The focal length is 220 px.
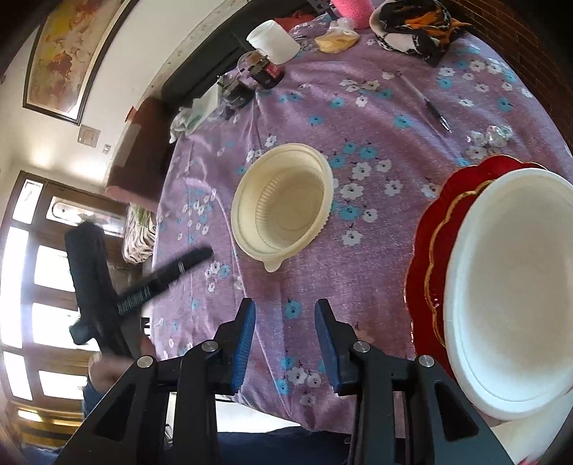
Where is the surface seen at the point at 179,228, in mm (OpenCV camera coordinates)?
(-251, -45, 493)

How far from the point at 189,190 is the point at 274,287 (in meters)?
0.370

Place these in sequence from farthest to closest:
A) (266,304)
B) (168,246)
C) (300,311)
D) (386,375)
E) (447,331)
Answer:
(168,246)
(266,304)
(300,311)
(447,331)
(386,375)

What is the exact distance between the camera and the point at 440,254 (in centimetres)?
14.7

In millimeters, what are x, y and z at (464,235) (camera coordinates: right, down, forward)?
(103, -6, 94)

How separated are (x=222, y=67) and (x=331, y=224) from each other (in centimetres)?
157.7

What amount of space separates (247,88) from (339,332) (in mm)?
534

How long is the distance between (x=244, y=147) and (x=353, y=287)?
1.068 feet

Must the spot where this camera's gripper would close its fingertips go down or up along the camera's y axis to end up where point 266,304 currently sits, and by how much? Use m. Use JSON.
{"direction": "down", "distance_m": 0.038}

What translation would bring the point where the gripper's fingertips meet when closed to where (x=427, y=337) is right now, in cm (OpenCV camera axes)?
(11.0, 3.3, 0.4)

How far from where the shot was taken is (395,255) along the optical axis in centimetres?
19.8

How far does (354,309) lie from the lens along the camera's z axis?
21.0cm

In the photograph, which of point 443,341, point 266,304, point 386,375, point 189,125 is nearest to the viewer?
point 386,375

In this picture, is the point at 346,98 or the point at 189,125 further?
the point at 189,125

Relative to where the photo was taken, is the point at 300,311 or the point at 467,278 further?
the point at 300,311

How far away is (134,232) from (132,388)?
8.805 ft

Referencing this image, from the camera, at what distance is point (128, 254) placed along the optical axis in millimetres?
2255

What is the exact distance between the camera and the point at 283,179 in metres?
0.285

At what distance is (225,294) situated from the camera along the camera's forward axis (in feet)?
1.112

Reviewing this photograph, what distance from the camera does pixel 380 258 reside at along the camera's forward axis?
207 millimetres

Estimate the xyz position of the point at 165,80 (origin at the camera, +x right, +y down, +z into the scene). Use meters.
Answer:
(-1.010, -1.429, 1.273)

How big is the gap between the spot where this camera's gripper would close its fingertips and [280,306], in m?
0.144

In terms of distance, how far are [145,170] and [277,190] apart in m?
1.511

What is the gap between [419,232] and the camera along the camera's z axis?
0.489ft

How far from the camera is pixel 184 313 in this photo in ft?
1.330

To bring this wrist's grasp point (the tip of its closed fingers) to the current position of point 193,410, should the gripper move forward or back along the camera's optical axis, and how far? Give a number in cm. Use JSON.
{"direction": "back", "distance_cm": 8.1}

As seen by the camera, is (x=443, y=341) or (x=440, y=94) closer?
(x=443, y=341)
